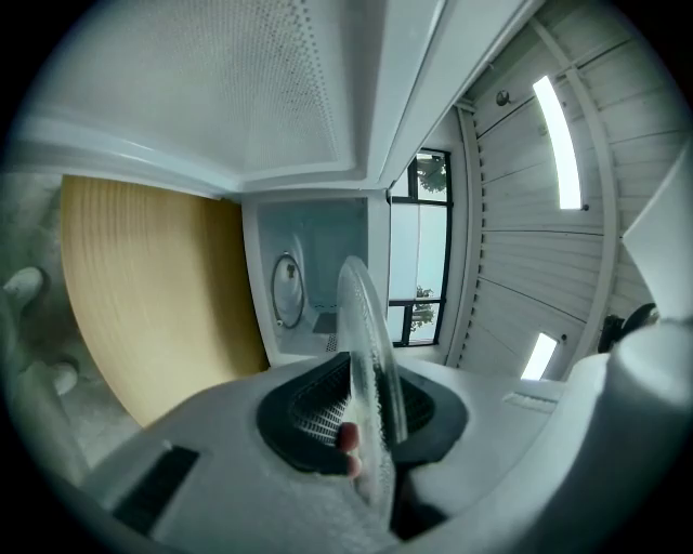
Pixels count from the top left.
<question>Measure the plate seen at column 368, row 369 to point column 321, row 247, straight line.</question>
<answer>42.0 cm</answer>
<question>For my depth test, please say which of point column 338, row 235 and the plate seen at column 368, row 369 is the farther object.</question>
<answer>Point column 338, row 235</answer>
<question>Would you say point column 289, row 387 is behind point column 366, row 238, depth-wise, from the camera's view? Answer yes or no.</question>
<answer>No</answer>
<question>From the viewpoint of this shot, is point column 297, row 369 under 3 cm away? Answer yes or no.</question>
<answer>No</answer>
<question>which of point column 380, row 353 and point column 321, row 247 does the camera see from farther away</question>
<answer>Point column 321, row 247</answer>
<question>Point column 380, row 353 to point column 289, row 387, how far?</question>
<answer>5.2 cm</answer>
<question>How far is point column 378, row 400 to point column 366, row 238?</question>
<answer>21.3 cm</answer>
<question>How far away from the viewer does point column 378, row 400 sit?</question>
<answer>8.0 cm</answer>
